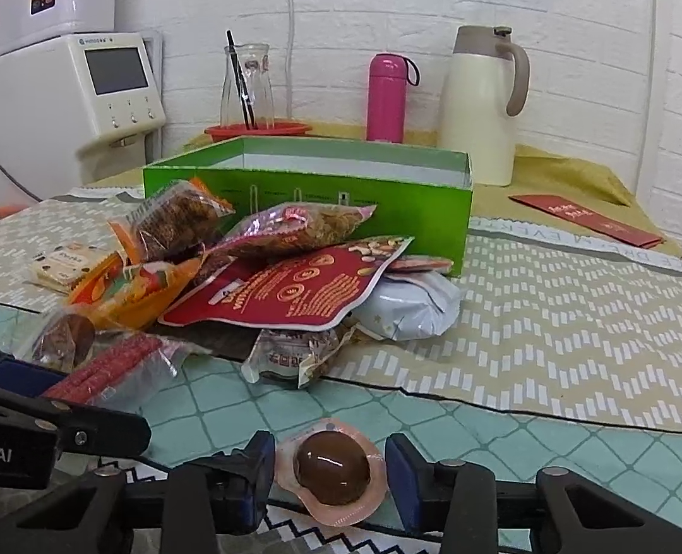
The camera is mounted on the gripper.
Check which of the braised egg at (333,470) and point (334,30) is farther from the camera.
Point (334,30).
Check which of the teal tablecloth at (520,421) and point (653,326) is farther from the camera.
Point (653,326).
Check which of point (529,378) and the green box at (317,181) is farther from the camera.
The green box at (317,181).
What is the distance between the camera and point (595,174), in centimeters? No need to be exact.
73 cm.
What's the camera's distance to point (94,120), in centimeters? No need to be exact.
73 cm.
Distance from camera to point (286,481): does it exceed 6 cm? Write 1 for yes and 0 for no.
1
